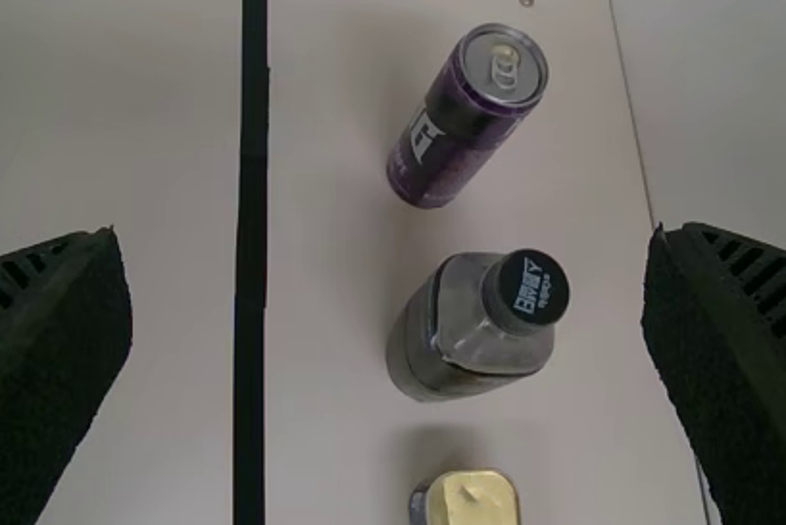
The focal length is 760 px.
Between the can at (464, 118) and the bottle at (467, 333), what's the distance?
=> 12.5 cm
What's the minimum gripper opening that fits around the can?
=> 5.4 cm
Please tell me the depth of the can as seen from the camera.
=> 43.2 cm
So how far away from us is the bottle in this picture?
=> 38.1 cm
